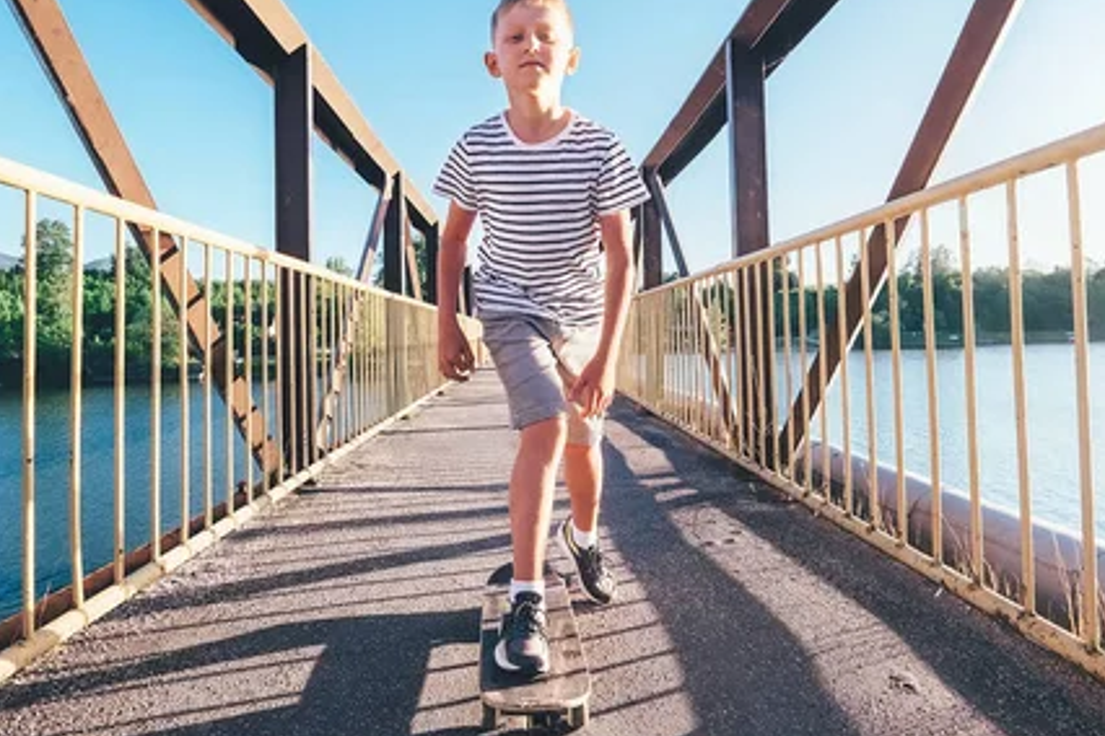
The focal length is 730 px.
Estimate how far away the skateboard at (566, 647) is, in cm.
117.0
